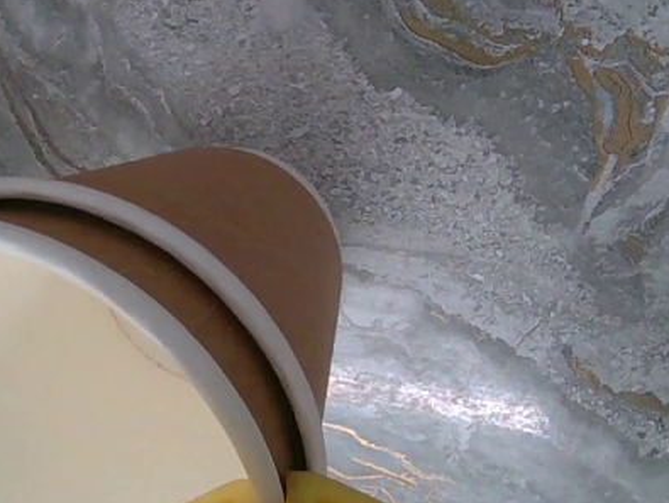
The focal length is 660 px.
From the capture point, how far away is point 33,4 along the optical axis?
19.8 centimetres

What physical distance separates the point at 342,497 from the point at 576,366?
0.452 ft

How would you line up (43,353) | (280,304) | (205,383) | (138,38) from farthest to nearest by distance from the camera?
(138,38) > (43,353) > (280,304) > (205,383)

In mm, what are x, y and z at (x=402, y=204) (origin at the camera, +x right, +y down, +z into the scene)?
(19, -14, 196)

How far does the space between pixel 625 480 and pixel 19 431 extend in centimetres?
17.7

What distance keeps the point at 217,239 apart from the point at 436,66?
0.098 meters

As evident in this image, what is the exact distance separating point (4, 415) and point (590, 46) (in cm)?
16.4

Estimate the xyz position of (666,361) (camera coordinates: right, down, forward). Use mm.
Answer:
(93, 31, 196)

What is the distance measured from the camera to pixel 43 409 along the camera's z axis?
0.452 ft

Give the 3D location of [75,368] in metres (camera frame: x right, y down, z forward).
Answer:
(-0.060, 0.027, 0.146)

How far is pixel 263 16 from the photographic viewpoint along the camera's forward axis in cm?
18.6

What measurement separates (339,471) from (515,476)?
58 millimetres

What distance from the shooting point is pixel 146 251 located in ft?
0.290

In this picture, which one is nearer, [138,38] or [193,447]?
[193,447]

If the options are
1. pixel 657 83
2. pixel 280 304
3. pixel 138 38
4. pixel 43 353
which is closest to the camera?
pixel 280 304

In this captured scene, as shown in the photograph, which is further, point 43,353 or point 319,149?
point 319,149

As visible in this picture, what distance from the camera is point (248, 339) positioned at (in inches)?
3.65

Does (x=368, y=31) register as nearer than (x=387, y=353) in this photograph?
Yes

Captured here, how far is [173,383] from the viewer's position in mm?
157

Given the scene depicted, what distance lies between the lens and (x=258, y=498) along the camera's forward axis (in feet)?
0.265

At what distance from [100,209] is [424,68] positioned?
11.8 centimetres

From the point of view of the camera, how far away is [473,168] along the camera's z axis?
0.189m

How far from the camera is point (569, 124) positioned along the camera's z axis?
0.180 metres
